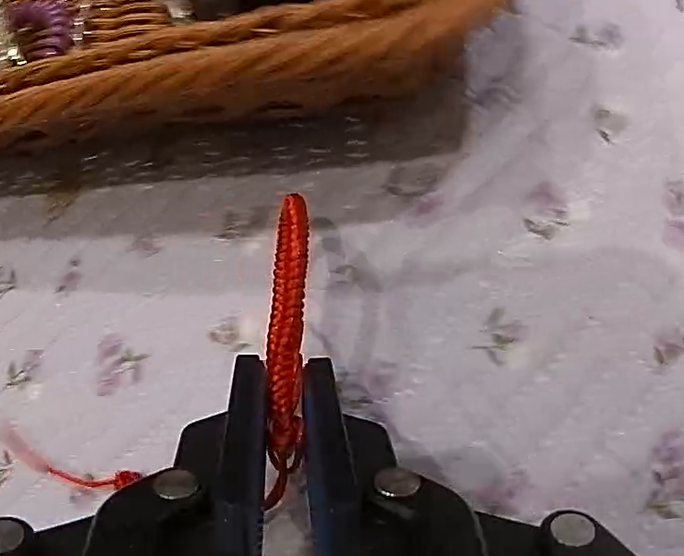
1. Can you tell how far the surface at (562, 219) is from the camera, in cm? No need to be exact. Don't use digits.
Thirteen centimetres.
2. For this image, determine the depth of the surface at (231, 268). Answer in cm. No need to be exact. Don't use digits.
Fifteen centimetres.
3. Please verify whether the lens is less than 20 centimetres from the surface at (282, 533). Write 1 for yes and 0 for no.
1
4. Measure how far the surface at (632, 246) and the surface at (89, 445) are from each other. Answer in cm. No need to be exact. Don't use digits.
Fifteen centimetres.
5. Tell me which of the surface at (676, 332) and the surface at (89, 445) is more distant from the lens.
The surface at (89, 445).
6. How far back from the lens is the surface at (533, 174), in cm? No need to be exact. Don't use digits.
Fourteen centimetres.
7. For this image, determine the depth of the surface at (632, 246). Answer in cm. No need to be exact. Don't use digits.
Twelve centimetres.
